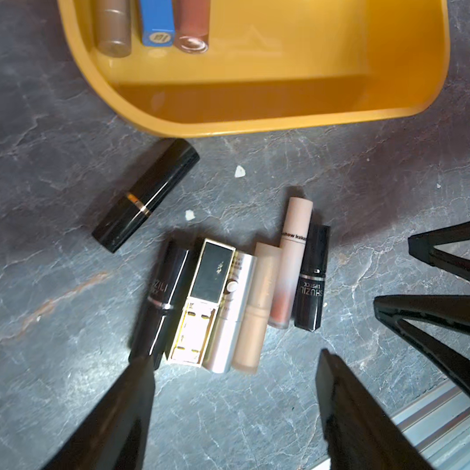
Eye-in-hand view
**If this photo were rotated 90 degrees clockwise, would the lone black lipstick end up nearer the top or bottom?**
top

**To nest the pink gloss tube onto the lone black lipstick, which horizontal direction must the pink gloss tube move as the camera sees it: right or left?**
left

